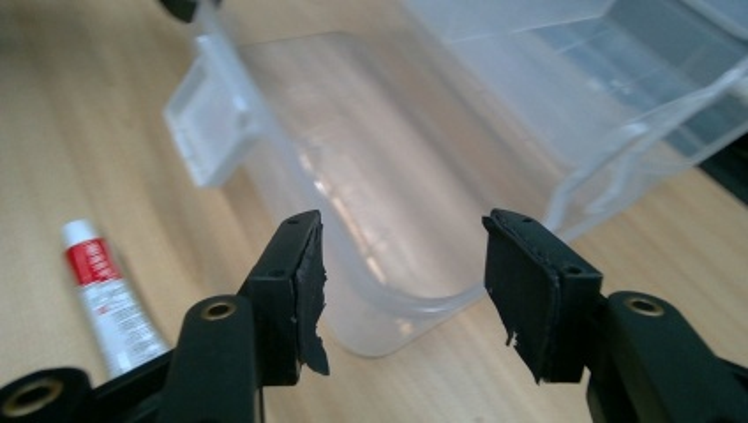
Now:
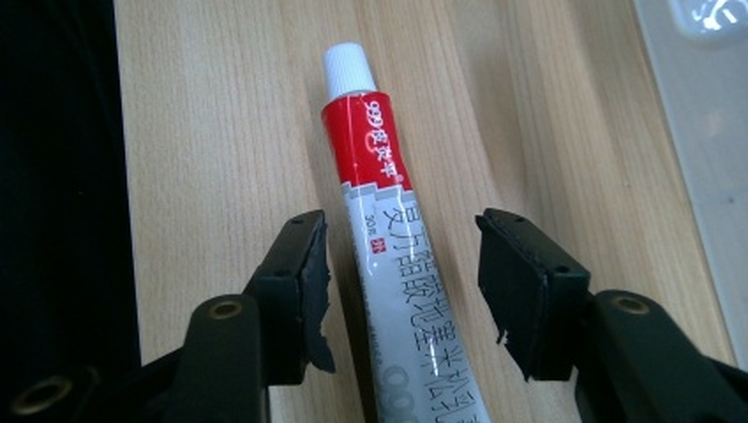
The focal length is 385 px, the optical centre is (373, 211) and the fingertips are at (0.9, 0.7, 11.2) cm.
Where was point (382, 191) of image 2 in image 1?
[103, 283]
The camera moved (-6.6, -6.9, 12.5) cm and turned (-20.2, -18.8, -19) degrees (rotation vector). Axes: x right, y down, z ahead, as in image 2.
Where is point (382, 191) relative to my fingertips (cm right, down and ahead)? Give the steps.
In image 1: (103, 283)
Lens distortion: small
Corrected for the turn = (103, 283) rotated by (20.2, 18.8, 19) degrees = (268, 85)
Shift in x = 268 - 382 = -114 px
Pixels from centre = 268 - 373 = -105 px
Depth = (focal length * move right - pixels from centre * move ahead) / shift = (385 * (-6.6) - (-105) * 12.5) / (-114) = (-2541 - (-1312.5)) / (-114) = -1228.5 / (-114) = 10.8 cm
Right of the camera = (x - centre x) * depth / focal length = (382 - 373) * 10.8 / 385 = 0.3 cm
Down from the camera = (y - centre y) * depth / focal length = (191 - 211) * 10.8 / 385 = -0.6 cm
From the fingertips = (right, down, depth) - fingertips = (0.3, -0.6, 10.8) - (0.9, 0.7, 11.2) = (-0.6, -1.3, -0.4) cm
Is that point where the fingertips would close? maybe
